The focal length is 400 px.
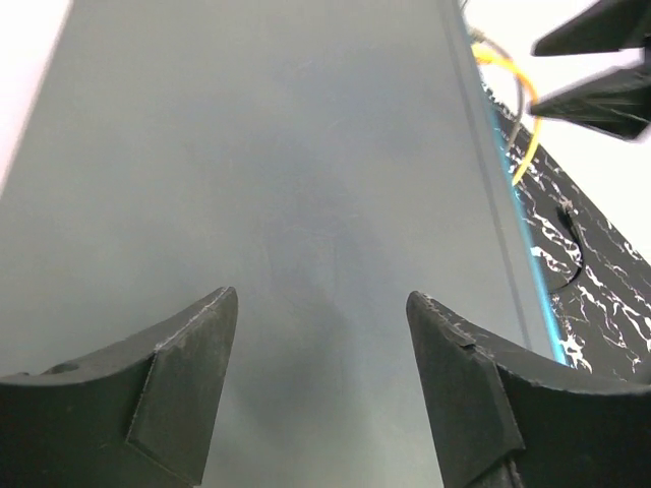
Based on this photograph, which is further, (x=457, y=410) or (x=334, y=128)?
(x=334, y=128)

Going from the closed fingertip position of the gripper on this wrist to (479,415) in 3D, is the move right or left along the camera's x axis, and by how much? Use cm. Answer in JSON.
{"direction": "right", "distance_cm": 3.4}

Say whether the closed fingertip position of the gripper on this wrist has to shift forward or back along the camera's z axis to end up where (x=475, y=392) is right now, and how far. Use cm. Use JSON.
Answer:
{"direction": "back", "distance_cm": 6.4}

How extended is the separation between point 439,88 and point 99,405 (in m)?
0.291

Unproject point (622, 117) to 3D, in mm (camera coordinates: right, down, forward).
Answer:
(209, -92, 277)

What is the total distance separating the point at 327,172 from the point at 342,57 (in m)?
0.102

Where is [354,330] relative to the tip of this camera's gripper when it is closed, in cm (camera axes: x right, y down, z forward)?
(1.6, 2.2, 5.0)

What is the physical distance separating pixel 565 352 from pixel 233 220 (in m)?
0.579

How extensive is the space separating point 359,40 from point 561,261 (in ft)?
1.747

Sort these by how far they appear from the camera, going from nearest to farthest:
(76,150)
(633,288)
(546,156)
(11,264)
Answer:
(11,264) < (76,150) < (633,288) < (546,156)

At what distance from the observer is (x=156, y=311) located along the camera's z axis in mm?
185

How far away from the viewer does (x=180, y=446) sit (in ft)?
0.313

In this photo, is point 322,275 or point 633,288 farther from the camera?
point 633,288

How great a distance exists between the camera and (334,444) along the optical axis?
0.175 m

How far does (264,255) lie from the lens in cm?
20.7

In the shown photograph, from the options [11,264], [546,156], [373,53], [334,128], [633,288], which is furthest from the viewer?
[546,156]

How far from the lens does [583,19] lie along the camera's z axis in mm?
291

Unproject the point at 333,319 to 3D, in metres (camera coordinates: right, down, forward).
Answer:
(0.003, 0.036, 0.199)

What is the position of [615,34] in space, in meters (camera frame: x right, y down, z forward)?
(0.216, -0.160, 0.294)

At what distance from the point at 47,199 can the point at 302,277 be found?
0.134 metres

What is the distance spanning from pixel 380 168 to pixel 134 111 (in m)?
0.149

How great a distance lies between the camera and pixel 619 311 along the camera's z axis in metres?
0.635

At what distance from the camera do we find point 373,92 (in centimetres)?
27.3

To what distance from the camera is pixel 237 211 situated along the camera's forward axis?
215mm

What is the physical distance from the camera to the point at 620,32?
0.292 m

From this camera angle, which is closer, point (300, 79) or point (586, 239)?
point (300, 79)

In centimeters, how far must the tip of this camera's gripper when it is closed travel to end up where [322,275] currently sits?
5.9
